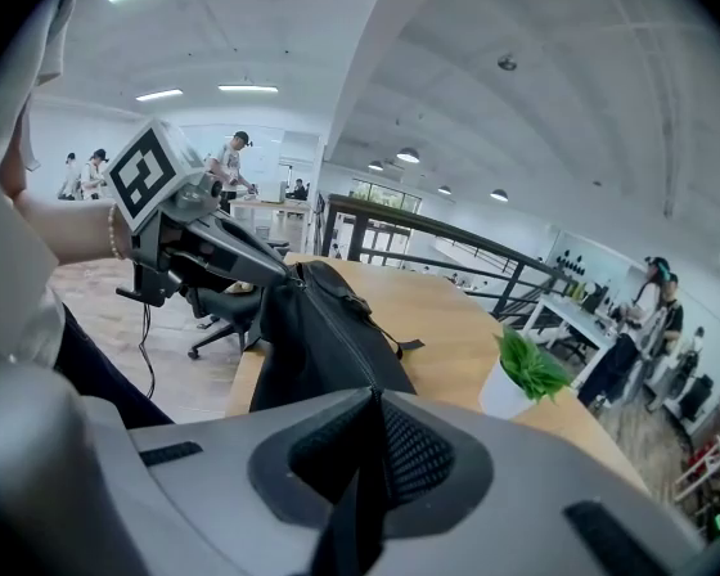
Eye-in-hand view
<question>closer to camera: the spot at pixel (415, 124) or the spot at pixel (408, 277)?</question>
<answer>the spot at pixel (408, 277)</answer>
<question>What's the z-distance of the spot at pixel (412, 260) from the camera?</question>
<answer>1098 mm</answer>
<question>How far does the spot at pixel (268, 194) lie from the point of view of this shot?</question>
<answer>2129 mm</answer>
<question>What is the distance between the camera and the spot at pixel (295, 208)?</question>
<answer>2286 mm</answer>
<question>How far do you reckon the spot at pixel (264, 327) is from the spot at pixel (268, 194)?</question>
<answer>2410 mm</answer>
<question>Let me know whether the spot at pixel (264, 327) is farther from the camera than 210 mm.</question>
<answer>yes</answer>
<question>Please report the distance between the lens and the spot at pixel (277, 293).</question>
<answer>238 mm</answer>
